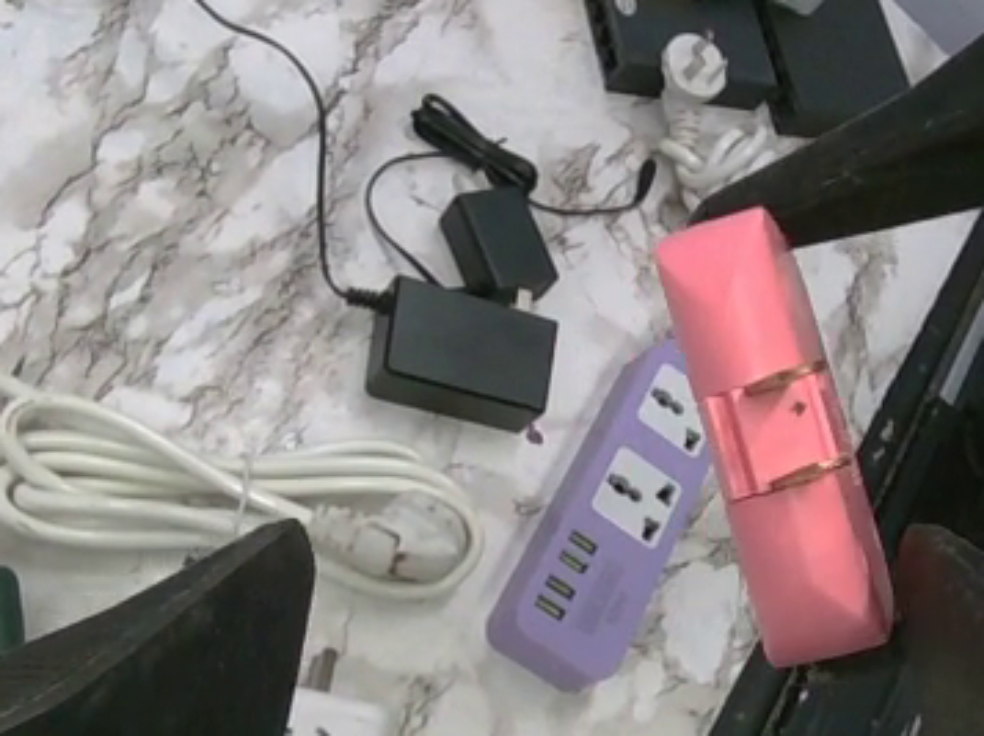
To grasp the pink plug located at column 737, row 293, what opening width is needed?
18 millimetres.
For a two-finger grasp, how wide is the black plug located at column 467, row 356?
51 millimetres.
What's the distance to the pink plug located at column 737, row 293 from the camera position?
144 millimetres.
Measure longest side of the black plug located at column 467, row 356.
75 millimetres.
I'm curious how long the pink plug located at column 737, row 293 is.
61 millimetres.
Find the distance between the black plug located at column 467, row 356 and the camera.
444 millimetres.
